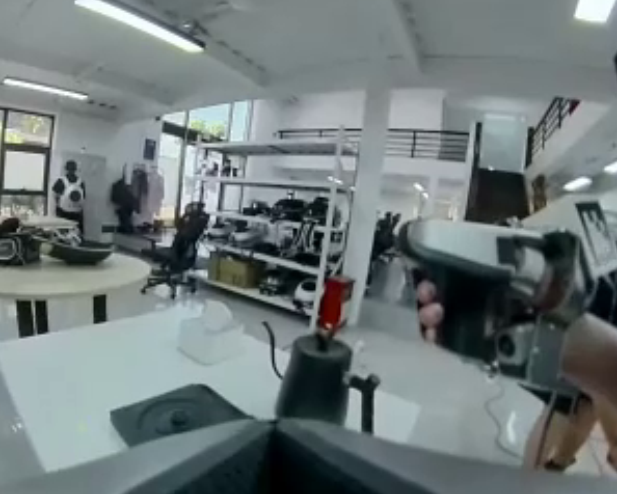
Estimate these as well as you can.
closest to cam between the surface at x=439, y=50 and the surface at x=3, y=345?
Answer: the surface at x=3, y=345
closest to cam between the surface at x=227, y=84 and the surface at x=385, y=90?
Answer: the surface at x=385, y=90
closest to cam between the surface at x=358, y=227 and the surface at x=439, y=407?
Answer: the surface at x=439, y=407
